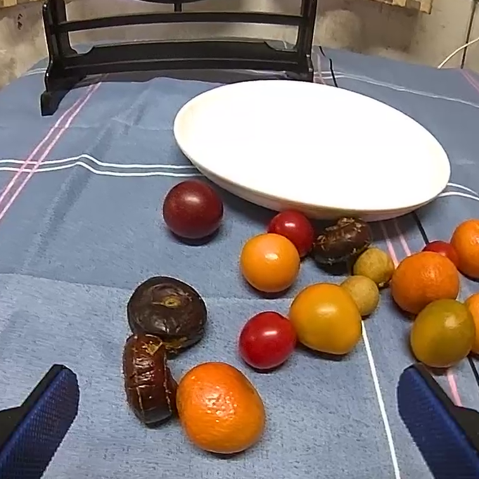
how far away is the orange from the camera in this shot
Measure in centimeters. 15.4
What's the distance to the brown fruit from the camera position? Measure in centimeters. 16.1
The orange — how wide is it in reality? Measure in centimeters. 3.6
